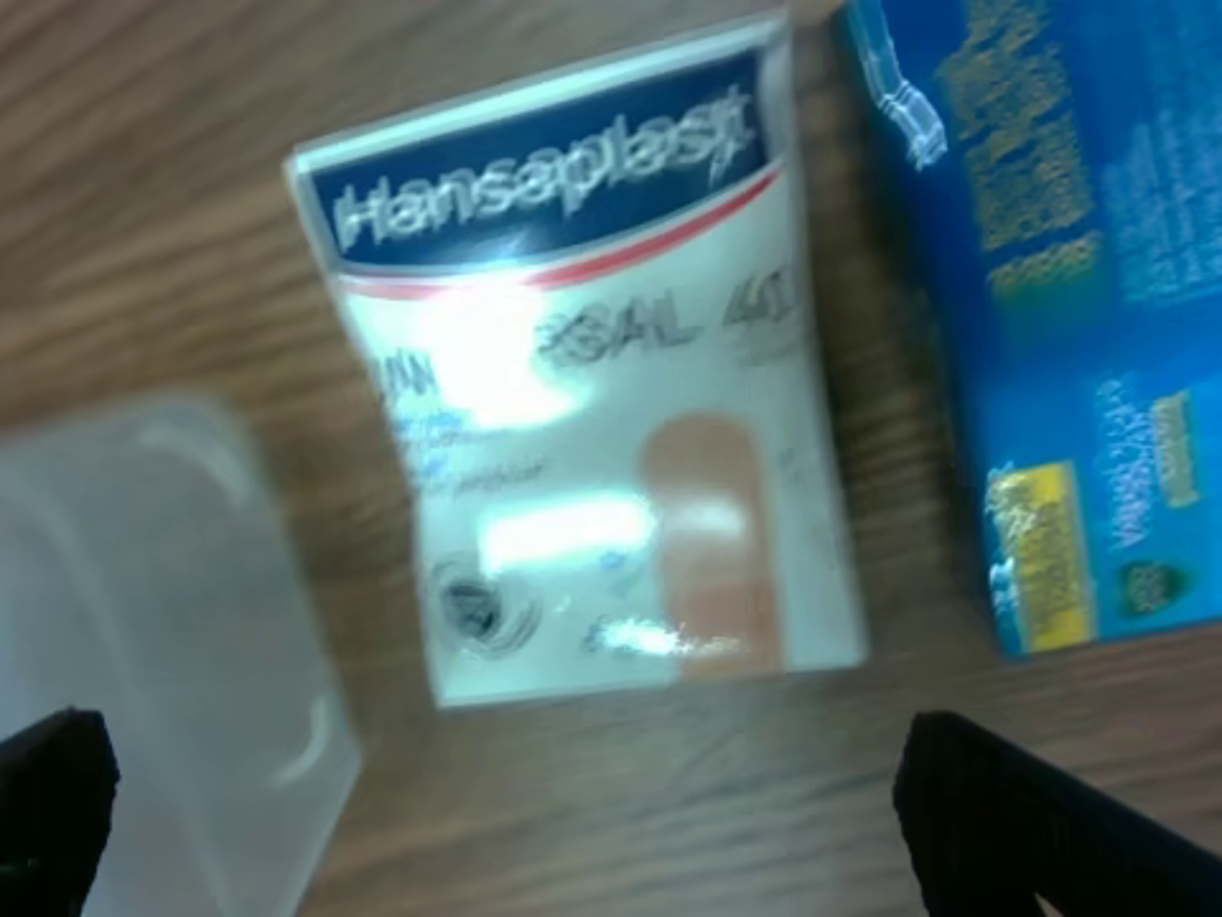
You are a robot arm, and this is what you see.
Input: I'd like to know the width of the white Hansaplast box seen at (591, 383).
Output: Looks like 7 centimetres.
Input: how far apart the white Hansaplast box seen at (591, 383) and the blue box seen at (1078, 281)
Output: roughly 7 centimetres
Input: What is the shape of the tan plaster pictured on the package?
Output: A long strip with a rounded end
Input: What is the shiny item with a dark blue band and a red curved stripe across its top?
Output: A pack of Hansaplast plasters
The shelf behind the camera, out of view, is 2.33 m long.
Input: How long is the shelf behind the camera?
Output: 2.33 m
Input: Report the longest visible dimension of the white Hansaplast box seen at (591, 383).
Output: Maybe 10 centimetres.
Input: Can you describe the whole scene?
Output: A blurry view from above shows several items lying on a brown wood-grain surface. A shiny package sits in the middle, with a blue printed package on the right and a translucent whitish plastic object on the left. Dark gripper fingers poke in at the two lower corners.
